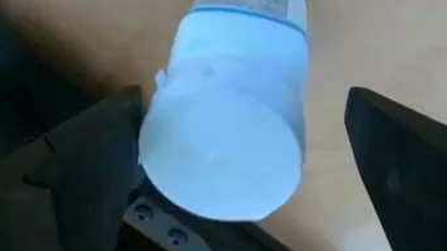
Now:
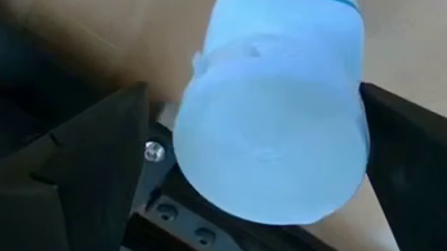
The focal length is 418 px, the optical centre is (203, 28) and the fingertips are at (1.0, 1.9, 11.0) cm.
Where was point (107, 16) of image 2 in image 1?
[99, 23]
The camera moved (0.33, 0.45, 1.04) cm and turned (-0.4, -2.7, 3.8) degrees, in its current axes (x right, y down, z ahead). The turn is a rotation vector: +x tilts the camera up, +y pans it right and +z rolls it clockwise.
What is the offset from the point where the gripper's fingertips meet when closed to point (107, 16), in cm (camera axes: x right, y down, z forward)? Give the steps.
In image 1: (99, 23)
Lens distortion: small
With the camera's turn undone = (99, 23) rotated by (0.4, 2.7, -3.8) degrees = (119, 26)
Parallax in x = 119 - 107 = 12 px
Pixels from centre = 119 - 203 = -84 px
Depth = (focal length * move right - pixels from centre * move ahead) / parallax = (418 * 0.33 - (-84) * 1.04) / 12 = (137.94 - (-87.36)) / 12 = 225.3 / 12 = 18.8 cm
Right of the camera = (x - centre x) * depth / focal length = (107 - 203) * 18.8 / 418 = -4.3 cm
Down from the camera = (y - centre y) * depth / focal length = (16 - 28) * 18.8 / 418 = -0.5 cm
Offset = (right, down, depth) - fingertips = (-4.3, -0.5, 18.8) - (1.0, 1.9, 11.0) = (-5.3, -2.4, 7.8) cm
Is that point where the fingertips would close? no
